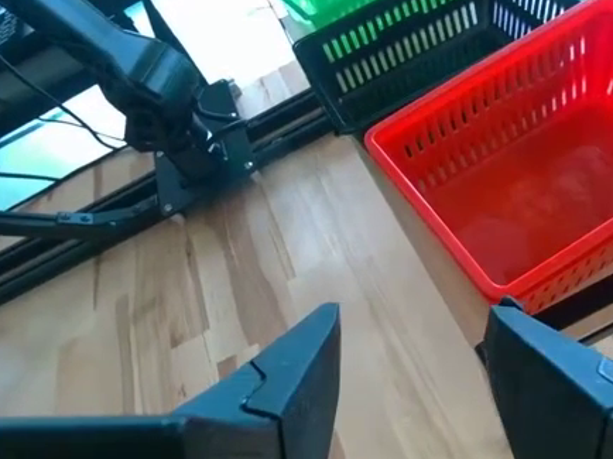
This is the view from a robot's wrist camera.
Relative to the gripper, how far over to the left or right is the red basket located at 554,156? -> right: 9.3 centimeters
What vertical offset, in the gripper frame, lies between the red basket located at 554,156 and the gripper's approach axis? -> up: 1.0 centimeters
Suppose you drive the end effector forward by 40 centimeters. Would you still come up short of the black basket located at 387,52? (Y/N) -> N
